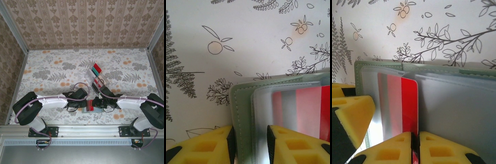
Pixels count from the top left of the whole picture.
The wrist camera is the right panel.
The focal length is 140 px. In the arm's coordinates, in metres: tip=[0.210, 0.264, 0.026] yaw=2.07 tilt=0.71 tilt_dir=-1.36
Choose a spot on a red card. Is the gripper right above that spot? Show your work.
Red card: at (409, 103)
Going straight down, the gripper lands at: (423, 132)
Offset right in the image ≈ -0.009 m
Offset up in the image ≈ 0.022 m
Image right, in the arm's axes = (cos(yaw), sin(yaw)) = (cos(2.07), sin(2.07)) = (-0.479, 0.878)
Image up, in the arm's axes = (-sin(yaw), cos(yaw)) = (-0.878, -0.479)
Move = offset right × image right + offset up × image up = -0.009 × (-0.479, 0.878) + 0.022 × (-0.878, -0.479) = (-0.015, -0.018) m
Target = tip + move = (0.210, 0.264) + (-0.015, -0.018) = (0.195, 0.246) m
Length of the move = √((-0.015)² + (-0.018)²) = 0.023 m
Lined up (within 0.02 m)? 0.023 ≥ 0.02, so no
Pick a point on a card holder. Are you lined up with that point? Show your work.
Card holder: at (469, 106)
Going straight down, the gripper lands at: (423, 132)
Offset right in the image ≈ 0.030 m
Offset up in the image ≈ 0.027 m
Image right, in the arm's axes = (cos(yaw), sin(yaw)) = (cos(2.07), sin(2.07)) = (-0.479, 0.878)
Image up, in the arm's axes = (-sin(yaw), cos(yaw)) = (-0.878, -0.479)
Move = offset right × image right + offset up × image up = 0.030 × (-0.479, 0.878) + 0.027 × (-0.878, -0.479) = (-0.038, 0.013) m
Target = tip + move = (0.210, 0.264) + (-0.038, 0.013) = (0.172, 0.277) m
Length of the move = √((-0.038)² + 0.013²) = 0.040 m
Lined up (within 0.02 m)? 0.040 ≥ 0.02, so no
